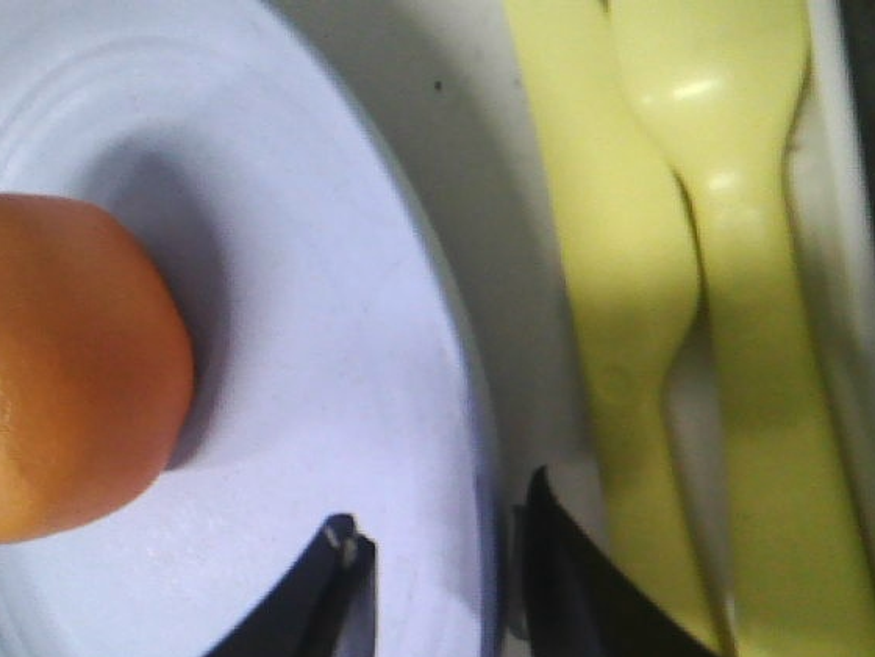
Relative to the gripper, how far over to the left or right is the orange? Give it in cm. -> 6.7 centimetres to the left
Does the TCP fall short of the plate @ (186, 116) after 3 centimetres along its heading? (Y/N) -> Y
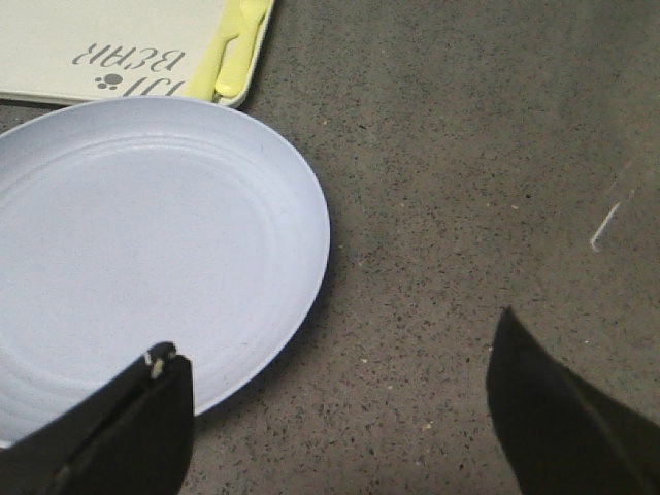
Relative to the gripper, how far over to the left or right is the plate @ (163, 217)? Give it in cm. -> 10.5 centimetres to the left
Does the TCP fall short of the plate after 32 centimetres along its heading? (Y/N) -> N
